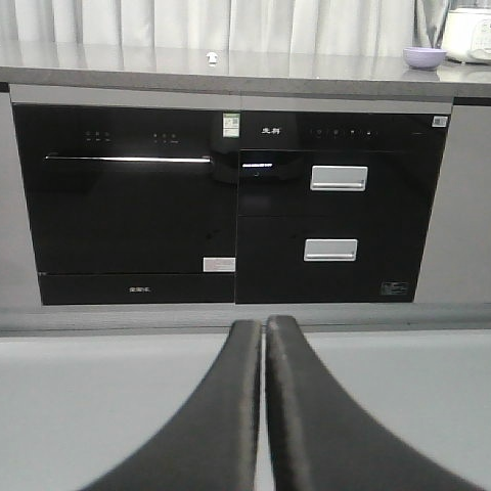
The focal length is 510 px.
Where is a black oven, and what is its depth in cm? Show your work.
Location: (131, 186)
Edges: (28, 204), (235, 204)
Apparent size = 235 - 28 = 207 px
Actual size: about 57.5 cm
Distance = focal length * actual size / apparent size = 510 * 57.5 / 207 = 141.7 cm
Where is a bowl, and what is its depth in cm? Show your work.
Location: (421, 58)
Edges: (404, 58), (444, 58)
Apparent size = 444 - 404 = 40 px
Actual size: about 11.6 cm
Distance = focal length * actual size / apparent size = 510 * 11.6 / 40 = 147.9 cm
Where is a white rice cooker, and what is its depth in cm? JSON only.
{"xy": [479, 25], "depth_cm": 173.2}
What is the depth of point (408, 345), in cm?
166.2
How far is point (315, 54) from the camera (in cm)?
191.5
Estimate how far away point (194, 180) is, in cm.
144.8
